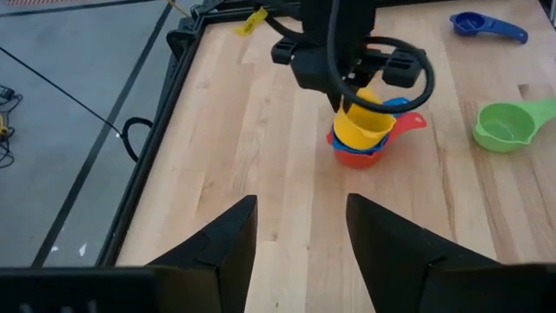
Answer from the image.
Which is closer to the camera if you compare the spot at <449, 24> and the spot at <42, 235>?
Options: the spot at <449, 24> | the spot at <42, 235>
the spot at <449, 24>
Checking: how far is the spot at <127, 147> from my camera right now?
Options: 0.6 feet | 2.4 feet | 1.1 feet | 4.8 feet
4.8 feet
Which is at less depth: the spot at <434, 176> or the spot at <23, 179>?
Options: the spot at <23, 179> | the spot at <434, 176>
the spot at <434, 176>
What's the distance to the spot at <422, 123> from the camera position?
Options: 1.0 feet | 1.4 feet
1.4 feet
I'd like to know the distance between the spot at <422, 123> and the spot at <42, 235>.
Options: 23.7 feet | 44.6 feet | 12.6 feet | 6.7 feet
6.7 feet
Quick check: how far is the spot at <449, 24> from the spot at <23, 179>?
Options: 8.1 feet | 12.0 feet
8.1 feet
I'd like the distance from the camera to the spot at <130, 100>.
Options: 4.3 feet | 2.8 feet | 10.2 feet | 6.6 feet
6.6 feet
